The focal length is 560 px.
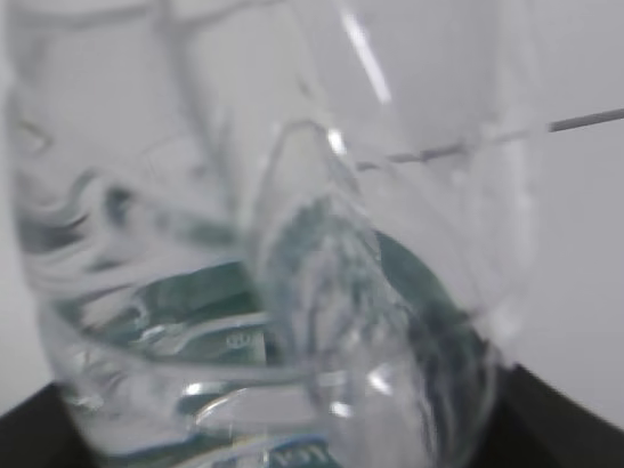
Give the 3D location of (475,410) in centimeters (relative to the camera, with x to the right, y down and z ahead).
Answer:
(2.4, 2.5, 8.3)

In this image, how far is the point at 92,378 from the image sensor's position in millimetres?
86

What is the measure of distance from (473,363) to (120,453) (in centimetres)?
5.7

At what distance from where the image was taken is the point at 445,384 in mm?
96

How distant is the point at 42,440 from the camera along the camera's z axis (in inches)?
2.78

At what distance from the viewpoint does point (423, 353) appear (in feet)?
0.351

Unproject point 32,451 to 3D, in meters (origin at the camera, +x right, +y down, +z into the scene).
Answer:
(-0.034, 0.026, 0.068)

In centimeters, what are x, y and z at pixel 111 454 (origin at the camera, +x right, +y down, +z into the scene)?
(-3.0, 3.2, 8.4)

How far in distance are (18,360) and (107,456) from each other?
8.75 inches

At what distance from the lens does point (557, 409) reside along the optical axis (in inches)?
3.09

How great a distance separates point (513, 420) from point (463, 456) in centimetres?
1.7

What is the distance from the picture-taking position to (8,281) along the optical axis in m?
0.275

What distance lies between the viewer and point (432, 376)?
0.102 meters

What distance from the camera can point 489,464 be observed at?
0.255 feet

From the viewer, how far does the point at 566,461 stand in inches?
2.58

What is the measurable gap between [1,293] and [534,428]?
26.4cm
